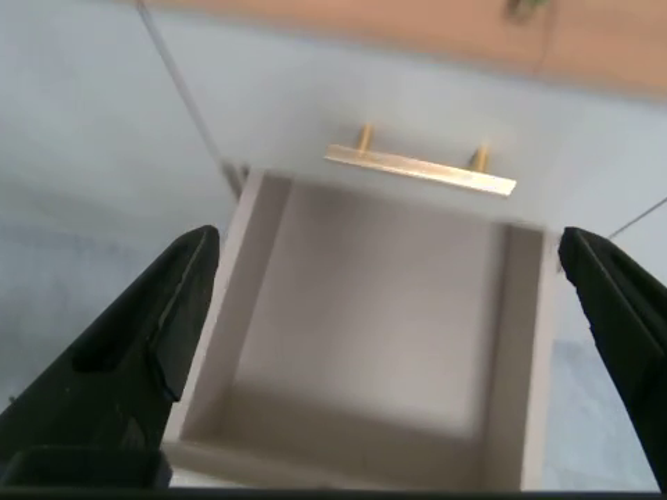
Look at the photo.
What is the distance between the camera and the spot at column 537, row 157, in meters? Roughly 0.367 meters.
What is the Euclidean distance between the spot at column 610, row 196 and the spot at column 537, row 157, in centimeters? Roughly 9.3 centimeters.
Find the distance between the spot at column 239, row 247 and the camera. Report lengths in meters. Roughly 0.487 meters.
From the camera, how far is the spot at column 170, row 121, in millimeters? Roughly 431 millimeters.
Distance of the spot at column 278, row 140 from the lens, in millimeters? Roughly 423 millimeters.
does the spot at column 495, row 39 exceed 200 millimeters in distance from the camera Yes.
